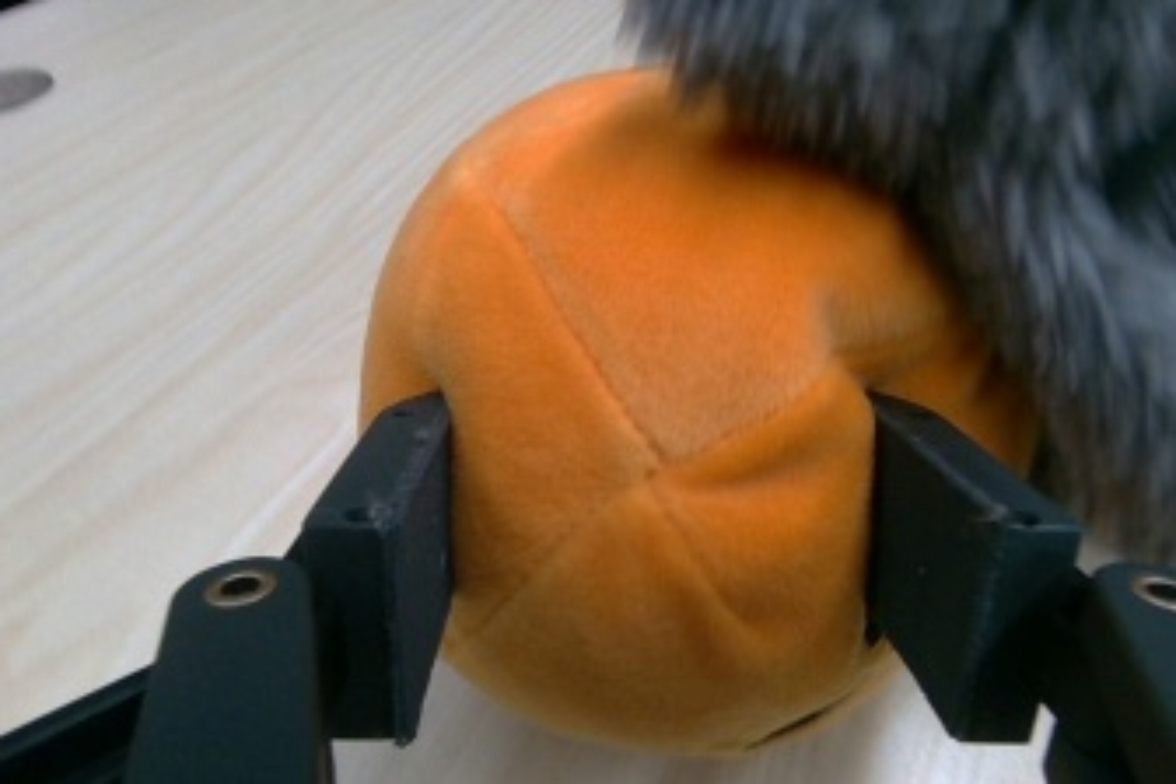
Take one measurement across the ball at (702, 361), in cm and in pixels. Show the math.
Real size ≈ 7.3 cm
Edges: (474, 680), (834, 179)
Apparent size = √((834 − 474)² + (680 − 179)²) = 617 px
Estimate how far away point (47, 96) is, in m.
0.365
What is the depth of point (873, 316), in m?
0.084
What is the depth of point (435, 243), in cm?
9.1
